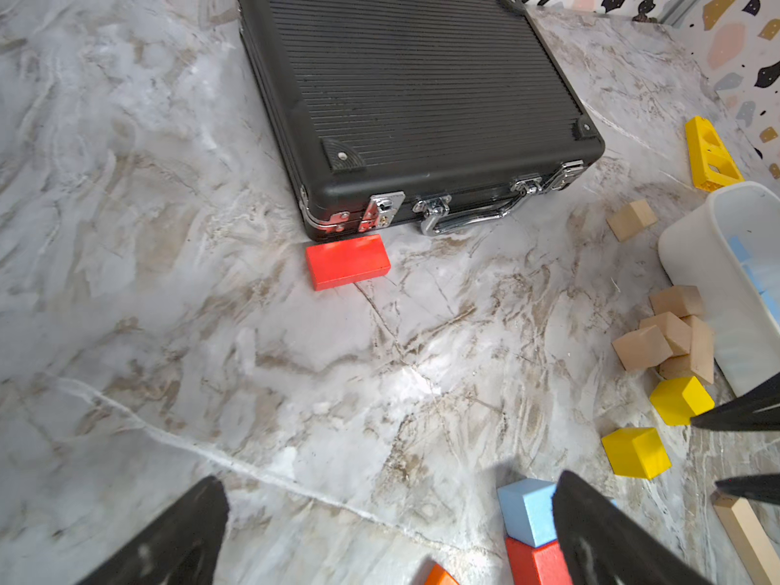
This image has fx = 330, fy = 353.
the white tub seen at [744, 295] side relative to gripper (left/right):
right
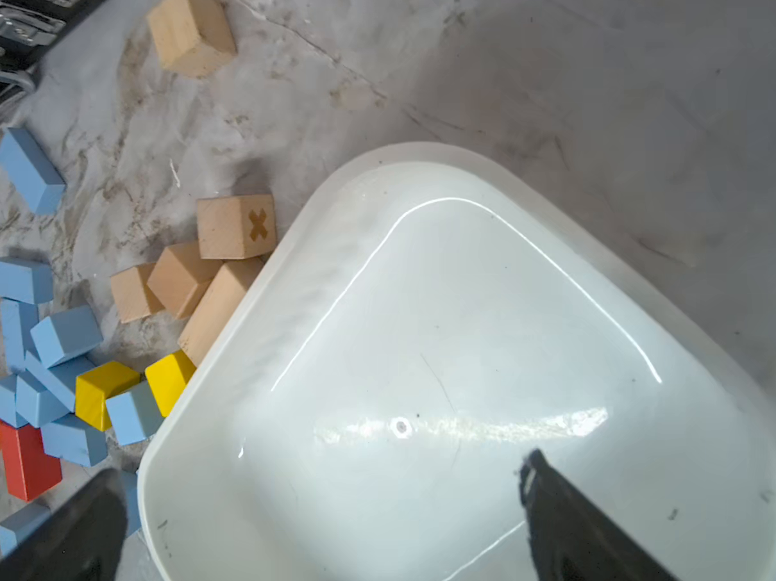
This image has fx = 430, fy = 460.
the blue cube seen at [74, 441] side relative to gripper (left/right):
left
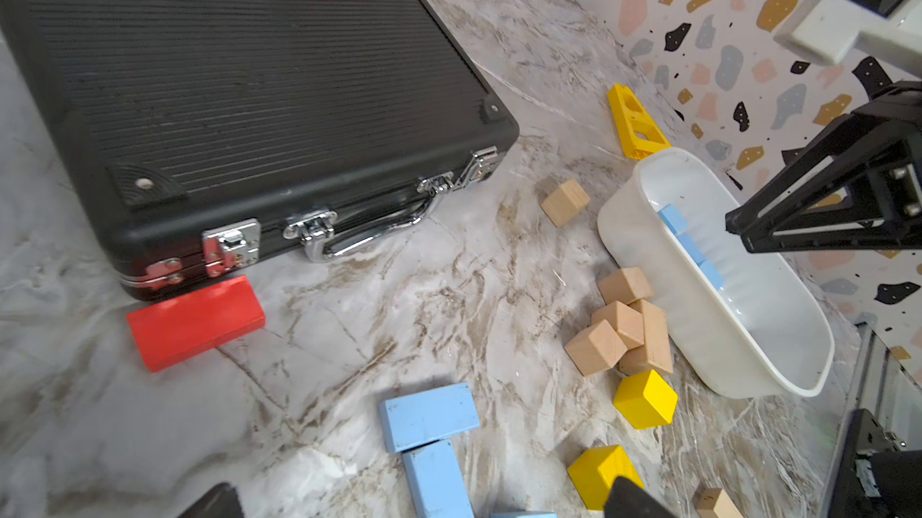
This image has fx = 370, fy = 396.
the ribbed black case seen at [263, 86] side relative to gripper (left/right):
left
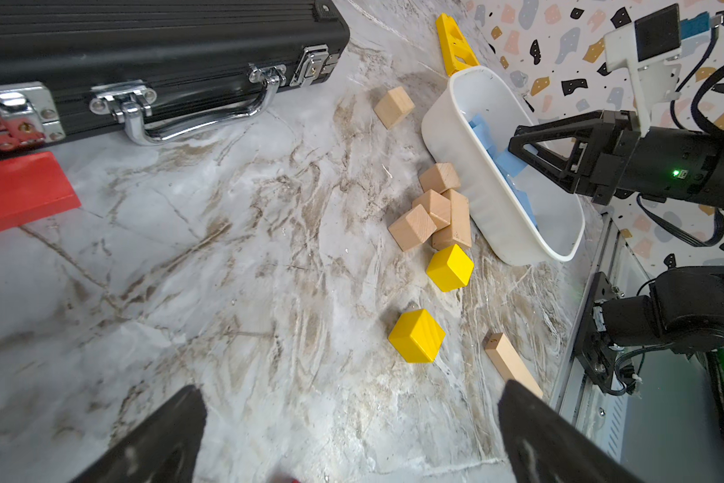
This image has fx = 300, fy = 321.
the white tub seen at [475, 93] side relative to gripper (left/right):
right
